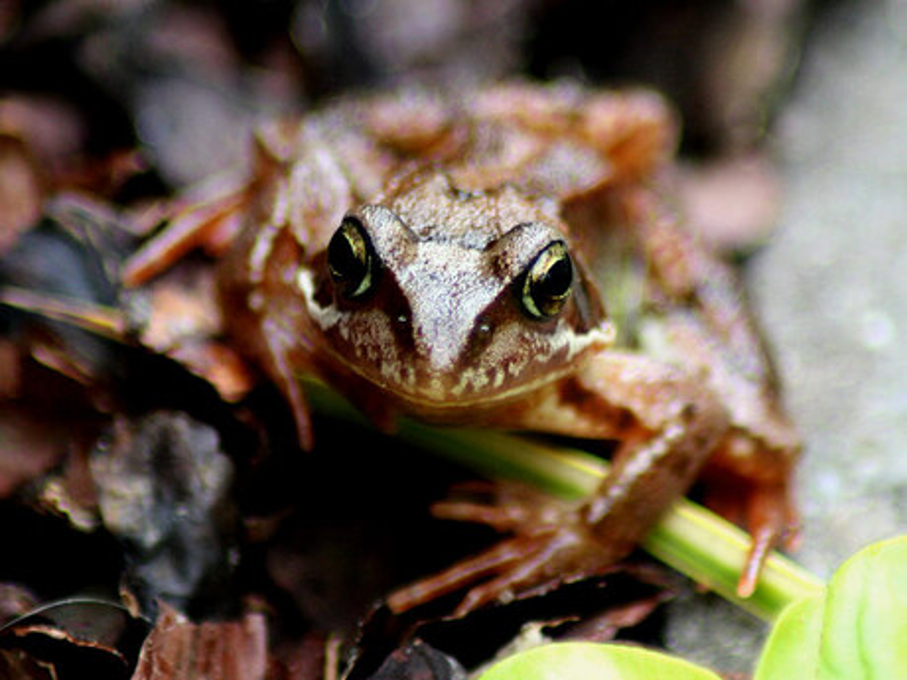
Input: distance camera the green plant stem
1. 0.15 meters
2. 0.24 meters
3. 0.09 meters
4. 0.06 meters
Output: 3
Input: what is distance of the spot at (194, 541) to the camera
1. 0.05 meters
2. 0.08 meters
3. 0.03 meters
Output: 2
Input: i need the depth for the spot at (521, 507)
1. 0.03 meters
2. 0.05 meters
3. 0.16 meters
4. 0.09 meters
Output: 4
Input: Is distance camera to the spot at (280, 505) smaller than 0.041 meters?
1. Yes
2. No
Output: 2
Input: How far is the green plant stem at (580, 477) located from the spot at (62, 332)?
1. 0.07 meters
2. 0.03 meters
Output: 2
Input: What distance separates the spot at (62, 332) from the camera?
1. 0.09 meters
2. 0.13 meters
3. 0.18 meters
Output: 1
